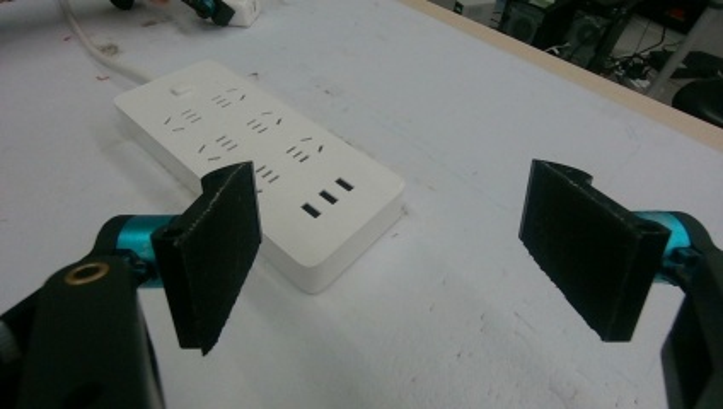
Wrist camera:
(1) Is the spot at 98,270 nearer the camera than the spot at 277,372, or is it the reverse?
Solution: The spot at 98,270
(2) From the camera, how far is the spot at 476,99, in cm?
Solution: Around 34.1 cm
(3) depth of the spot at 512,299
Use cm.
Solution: Around 21.0 cm
